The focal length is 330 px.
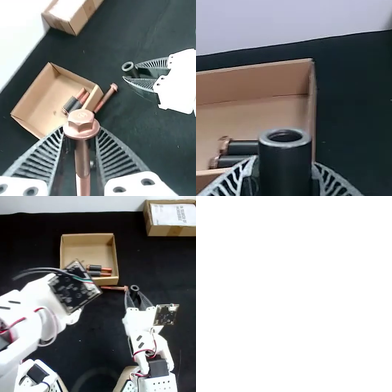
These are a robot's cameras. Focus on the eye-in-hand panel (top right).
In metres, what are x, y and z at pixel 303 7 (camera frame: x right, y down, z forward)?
(0.014, -0.123, 0.464)

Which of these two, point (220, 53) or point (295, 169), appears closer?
point (295, 169)

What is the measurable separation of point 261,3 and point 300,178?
0.383 meters

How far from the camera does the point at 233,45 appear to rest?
50.3cm

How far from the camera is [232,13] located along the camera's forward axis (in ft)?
1.555

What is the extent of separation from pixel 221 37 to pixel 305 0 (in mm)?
135

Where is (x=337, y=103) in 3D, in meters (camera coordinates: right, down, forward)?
(0.048, 0.006, 0.370)

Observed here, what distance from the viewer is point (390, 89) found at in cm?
37.0

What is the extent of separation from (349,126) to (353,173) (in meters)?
0.063

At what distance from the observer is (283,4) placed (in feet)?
1.517

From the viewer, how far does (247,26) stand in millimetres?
483

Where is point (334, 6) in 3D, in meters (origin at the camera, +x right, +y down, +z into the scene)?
(0.055, -0.124, 0.460)

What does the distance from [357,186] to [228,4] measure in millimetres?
313

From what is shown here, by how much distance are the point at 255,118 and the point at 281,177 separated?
0.253 metres

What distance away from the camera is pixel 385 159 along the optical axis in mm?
290

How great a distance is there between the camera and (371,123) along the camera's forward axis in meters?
0.332

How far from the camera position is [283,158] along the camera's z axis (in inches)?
4.47

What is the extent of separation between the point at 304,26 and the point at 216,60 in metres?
0.141

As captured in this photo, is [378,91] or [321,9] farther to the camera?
[321,9]

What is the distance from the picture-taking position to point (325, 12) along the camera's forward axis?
46.7 centimetres

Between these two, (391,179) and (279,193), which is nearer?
(279,193)

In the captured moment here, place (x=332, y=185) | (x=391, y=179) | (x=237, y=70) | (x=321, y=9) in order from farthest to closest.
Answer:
1. (x=321, y=9)
2. (x=237, y=70)
3. (x=391, y=179)
4. (x=332, y=185)

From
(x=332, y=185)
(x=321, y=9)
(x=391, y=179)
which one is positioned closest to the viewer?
(x=332, y=185)
